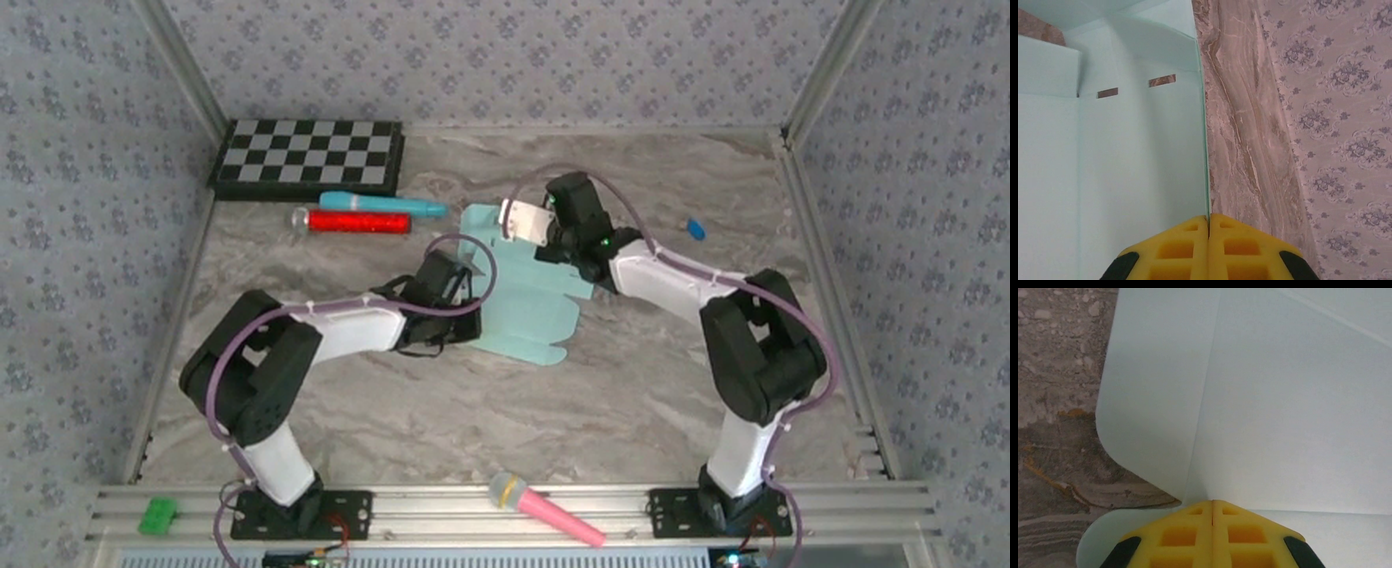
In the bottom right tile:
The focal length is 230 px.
Q: Could you estimate how far the paper box at x=1281, y=404 is from the fingertips of the gripper?
A: 2.4in
